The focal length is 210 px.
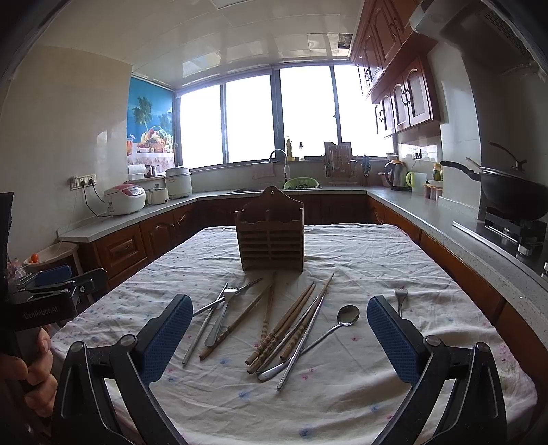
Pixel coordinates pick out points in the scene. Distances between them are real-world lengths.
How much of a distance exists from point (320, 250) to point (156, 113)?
8.200 ft

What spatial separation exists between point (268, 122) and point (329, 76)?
36.45 inches

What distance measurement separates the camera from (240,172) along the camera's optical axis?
86.05 inches

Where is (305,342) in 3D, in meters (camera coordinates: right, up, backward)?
(0.037, -0.147, -0.259)

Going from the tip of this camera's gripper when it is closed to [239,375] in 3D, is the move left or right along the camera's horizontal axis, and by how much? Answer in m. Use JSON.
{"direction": "left", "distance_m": 0.047}

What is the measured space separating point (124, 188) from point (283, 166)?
4.902 ft

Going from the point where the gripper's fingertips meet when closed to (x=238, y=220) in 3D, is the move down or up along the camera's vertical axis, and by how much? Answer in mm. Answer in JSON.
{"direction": "up", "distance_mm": 67}

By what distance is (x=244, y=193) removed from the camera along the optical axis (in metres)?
1.680

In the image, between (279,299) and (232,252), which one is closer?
(279,299)

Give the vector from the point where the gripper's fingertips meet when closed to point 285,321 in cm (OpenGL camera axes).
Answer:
(0.9, -9.5, -17.4)

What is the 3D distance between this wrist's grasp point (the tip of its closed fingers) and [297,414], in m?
0.146

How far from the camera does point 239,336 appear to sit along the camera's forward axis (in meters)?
0.277

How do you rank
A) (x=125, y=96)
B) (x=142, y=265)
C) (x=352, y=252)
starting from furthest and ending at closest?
(x=125, y=96) > (x=142, y=265) > (x=352, y=252)

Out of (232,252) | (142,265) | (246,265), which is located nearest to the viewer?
(246,265)

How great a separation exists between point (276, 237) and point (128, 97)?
6.827 feet

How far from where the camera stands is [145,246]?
1.164 meters

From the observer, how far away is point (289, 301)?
1.172ft

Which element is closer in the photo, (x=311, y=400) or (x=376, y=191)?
(x=311, y=400)

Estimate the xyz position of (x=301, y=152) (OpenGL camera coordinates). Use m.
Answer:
(0.234, 0.847, -2.055)

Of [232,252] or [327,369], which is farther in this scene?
[232,252]

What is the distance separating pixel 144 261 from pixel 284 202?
1.120 m

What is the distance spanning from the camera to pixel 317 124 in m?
2.062

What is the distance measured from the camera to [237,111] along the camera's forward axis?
217.7 cm

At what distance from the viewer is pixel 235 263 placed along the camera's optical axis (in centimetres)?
52.0

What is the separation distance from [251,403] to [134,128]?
239.3 cm

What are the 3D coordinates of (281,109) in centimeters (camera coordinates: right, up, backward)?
(3.2, 140.7, -207.4)

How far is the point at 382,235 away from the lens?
638mm
